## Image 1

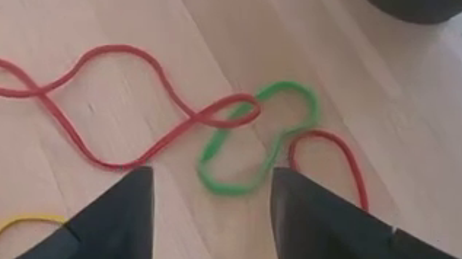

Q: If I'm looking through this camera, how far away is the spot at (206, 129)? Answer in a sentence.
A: The spot at (206, 129) lies at roughly 22.0 centimeters from the camera.
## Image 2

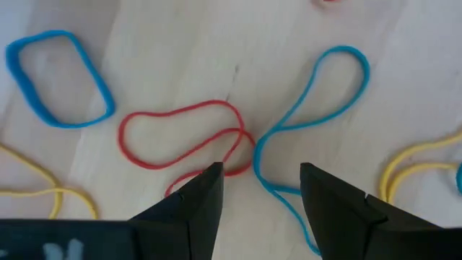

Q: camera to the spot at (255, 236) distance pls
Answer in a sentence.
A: From where the picture was taken, the spot at (255, 236) is about 13.2 centimeters away.
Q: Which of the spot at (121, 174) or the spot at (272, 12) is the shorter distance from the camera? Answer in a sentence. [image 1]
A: The spot at (121, 174) and the spot at (272, 12) differ in depth, and the closer of them is the spot at (121, 174).
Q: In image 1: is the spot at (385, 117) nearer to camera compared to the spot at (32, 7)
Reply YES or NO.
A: NO
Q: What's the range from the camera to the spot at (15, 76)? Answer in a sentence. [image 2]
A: The depth at the spot at (15, 76) is 13.0 centimeters.
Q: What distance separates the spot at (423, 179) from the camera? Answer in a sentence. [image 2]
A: The spot at (423, 179) sits 12.2 centimeters from the camera.
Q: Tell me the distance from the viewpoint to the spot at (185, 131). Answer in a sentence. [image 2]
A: The distance between the camera and the spot at (185, 131) comes out to 12.9 centimeters.
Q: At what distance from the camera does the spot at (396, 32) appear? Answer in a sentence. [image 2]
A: From the lens, the spot at (396, 32) is about 11.6 centimeters away.
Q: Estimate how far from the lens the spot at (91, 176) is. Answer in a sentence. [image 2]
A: The photo places the spot at (91, 176) at a depth of 13.6 centimeters.
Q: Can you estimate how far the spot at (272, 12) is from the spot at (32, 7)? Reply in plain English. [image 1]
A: Straight-line distance, the spot at (32, 7) to the spot at (272, 12): 12.7 centimeters.
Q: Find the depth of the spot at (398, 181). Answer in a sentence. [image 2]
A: The distance between the lens and the spot at (398, 181) is 12.2 centimeters.
